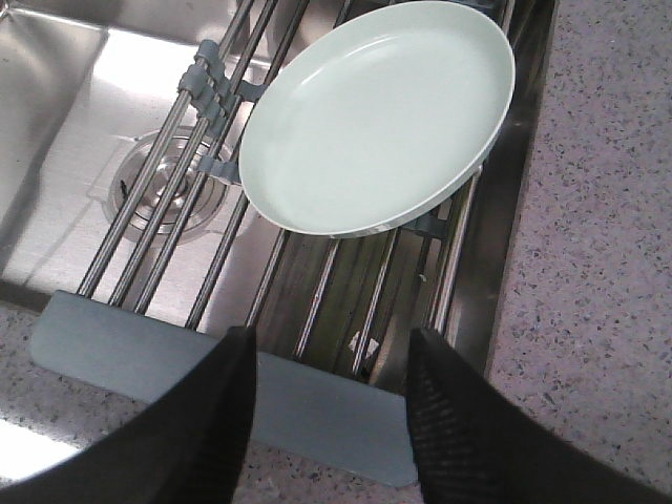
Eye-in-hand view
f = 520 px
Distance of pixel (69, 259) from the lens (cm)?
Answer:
48 centimetres
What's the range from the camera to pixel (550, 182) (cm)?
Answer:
27 centimetres
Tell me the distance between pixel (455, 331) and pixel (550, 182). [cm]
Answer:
9 centimetres
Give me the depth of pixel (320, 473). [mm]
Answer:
235 millimetres
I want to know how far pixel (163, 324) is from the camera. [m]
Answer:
0.25 metres
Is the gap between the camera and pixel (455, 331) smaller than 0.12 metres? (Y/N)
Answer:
N
